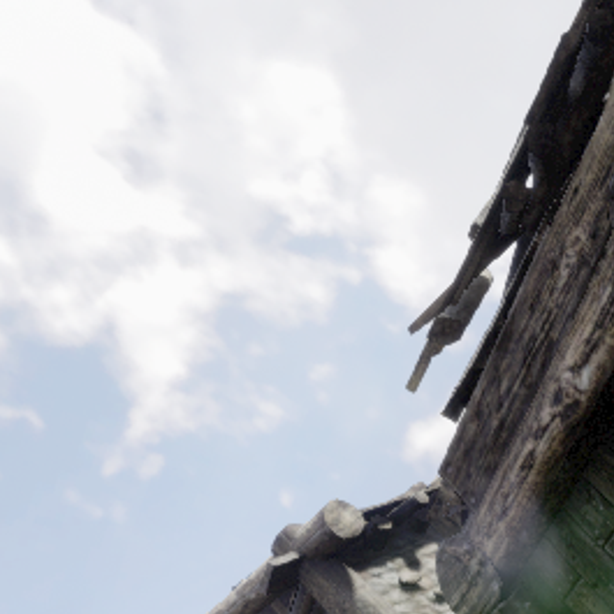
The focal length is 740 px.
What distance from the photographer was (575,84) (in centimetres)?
691

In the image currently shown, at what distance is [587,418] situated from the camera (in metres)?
3.66

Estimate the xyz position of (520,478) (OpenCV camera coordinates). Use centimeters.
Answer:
(120, 95, 396)

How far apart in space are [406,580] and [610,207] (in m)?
6.73

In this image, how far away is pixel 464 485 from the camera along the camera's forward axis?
4462mm

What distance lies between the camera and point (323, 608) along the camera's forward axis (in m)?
9.06

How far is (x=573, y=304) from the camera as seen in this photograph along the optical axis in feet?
12.5

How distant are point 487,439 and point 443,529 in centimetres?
99

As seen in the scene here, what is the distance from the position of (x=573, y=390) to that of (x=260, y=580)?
23.8 feet

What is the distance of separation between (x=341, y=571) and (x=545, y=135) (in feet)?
19.2

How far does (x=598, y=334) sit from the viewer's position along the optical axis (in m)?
3.57

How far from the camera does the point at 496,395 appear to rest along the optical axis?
13.8ft

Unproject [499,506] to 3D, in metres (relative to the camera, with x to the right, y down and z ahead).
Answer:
(1.12, 1.15, 4.11)

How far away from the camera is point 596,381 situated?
3.60 meters

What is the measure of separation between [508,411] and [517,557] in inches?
34.9

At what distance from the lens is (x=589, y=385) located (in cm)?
362

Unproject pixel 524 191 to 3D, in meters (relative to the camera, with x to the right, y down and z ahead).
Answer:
(1.55, -0.80, 5.33)
